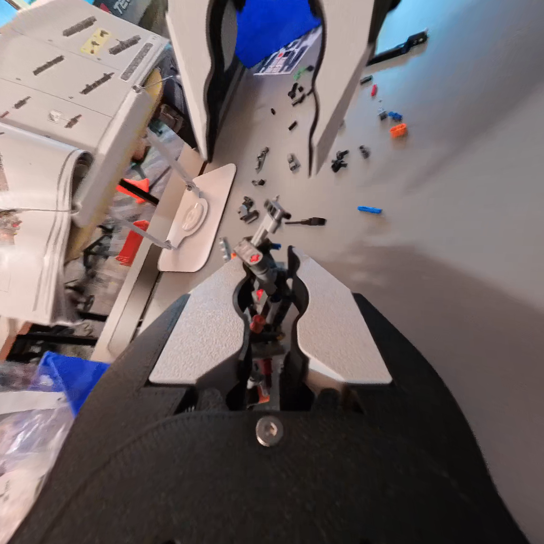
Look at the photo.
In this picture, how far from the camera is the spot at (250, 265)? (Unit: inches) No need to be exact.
Around 4in
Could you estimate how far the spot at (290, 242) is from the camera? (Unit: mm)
Around 292mm
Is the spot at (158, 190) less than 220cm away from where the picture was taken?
No
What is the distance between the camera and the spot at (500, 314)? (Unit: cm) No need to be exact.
Around 16cm
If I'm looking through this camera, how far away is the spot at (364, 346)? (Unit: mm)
Around 72mm
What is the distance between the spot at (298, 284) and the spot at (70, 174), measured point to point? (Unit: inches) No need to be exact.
Around 13in
